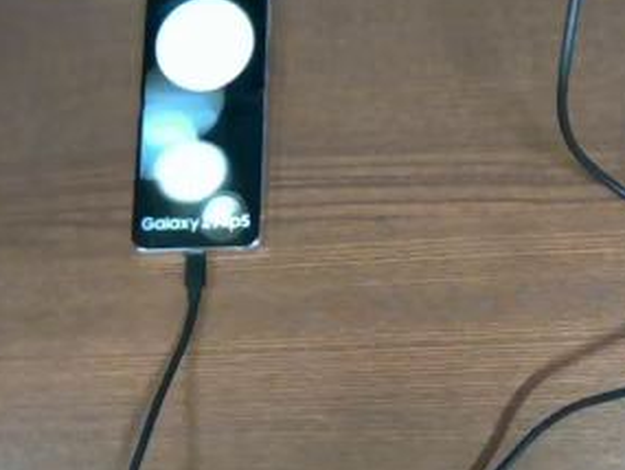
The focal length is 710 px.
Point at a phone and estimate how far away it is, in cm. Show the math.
Location: (202, 130)
Edges: (140, 107), (265, 109)
Apparent size = √((265 - 140)² + (109 - 107)²) = 125 px
Real size ≈ 7.1 cm
Distance from the camera = focal length · real size / apparent size = 710 · 7.1 / 125 = 40.3 cm
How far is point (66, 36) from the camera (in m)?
0.415
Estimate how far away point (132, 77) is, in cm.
40.7
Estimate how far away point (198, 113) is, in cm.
39.1
